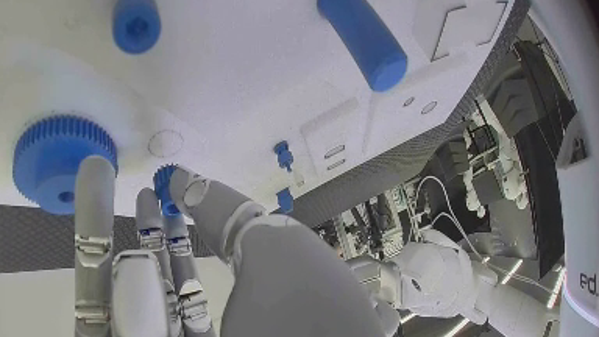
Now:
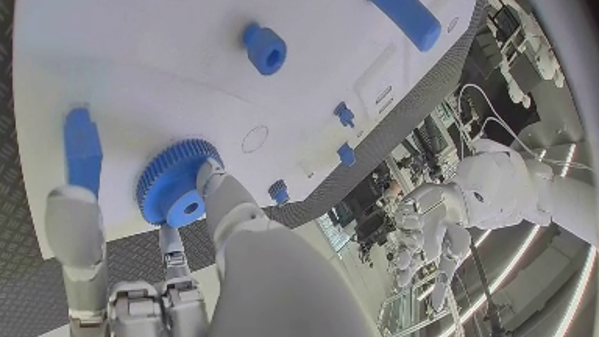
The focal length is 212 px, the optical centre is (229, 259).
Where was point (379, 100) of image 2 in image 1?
[329, 156]
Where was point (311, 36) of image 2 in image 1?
[242, 39]
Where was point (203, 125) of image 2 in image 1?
[93, 107]
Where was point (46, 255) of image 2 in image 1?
out of view
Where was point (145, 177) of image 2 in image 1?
[20, 143]
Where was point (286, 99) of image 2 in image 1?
[205, 108]
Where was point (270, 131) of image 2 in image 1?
[185, 142]
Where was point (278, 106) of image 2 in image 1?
[194, 114]
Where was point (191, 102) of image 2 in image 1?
[75, 74]
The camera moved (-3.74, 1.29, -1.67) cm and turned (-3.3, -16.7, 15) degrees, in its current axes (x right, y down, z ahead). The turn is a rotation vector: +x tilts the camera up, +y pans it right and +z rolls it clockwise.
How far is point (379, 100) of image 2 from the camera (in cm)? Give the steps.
Same point in image 1: (329, 156)
Lens distortion: too large to triangulate
Depth by eye ≈ 17.8 cm
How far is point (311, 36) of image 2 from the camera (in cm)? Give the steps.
Same point in image 1: (242, 39)
Lens distortion: too large to triangulate
Depth by eye ≈ 8.2 cm
